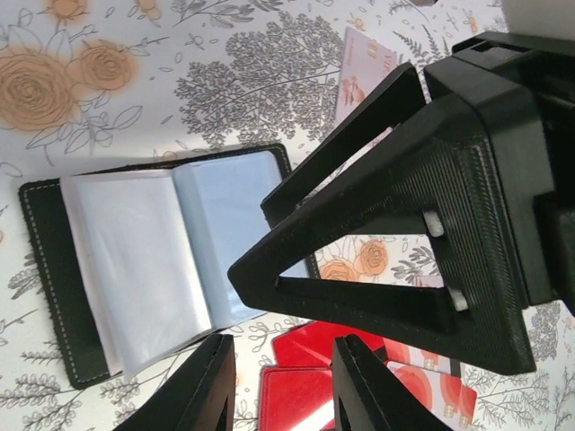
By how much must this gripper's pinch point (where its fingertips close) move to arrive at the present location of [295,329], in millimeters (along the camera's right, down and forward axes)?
(5, 41, 161)

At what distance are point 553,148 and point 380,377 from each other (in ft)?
0.176

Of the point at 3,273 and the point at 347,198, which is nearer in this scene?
the point at 347,198

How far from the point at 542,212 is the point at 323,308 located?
2.39 inches

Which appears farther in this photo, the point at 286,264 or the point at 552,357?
the point at 552,357

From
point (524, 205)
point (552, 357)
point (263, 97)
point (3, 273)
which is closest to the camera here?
point (524, 205)

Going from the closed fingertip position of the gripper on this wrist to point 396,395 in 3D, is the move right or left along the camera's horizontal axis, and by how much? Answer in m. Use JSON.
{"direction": "right", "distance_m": 0.018}

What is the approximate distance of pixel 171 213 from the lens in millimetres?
222

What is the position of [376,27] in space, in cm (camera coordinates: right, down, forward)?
(7.7, -16.2, 33.4)

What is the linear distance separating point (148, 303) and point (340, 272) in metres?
0.134

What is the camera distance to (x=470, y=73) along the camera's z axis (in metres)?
0.092

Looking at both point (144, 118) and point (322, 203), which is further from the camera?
point (144, 118)

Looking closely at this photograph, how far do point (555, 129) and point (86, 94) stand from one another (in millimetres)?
219

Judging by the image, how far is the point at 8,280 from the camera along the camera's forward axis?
0.183 m

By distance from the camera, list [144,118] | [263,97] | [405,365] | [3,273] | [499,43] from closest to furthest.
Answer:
[499,43] < [3,273] < [144,118] < [263,97] < [405,365]

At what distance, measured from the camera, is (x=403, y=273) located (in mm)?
312

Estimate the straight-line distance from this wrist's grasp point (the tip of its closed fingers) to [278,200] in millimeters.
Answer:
74

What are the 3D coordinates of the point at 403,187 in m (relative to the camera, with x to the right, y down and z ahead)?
(0.024, -0.006, 0.081)

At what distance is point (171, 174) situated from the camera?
0.222 meters

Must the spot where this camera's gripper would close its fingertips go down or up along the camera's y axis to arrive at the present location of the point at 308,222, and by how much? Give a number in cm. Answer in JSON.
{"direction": "up", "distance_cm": 3.2}

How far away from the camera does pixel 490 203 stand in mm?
75

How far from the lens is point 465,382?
33.1 cm

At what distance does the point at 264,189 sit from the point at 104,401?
0.145 metres

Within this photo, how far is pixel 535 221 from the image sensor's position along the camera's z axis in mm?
76

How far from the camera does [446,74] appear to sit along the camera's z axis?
0.100 metres

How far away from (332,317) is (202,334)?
13.2 cm

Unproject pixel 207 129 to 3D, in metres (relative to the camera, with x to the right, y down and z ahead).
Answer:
(-0.051, -0.054, 0.245)
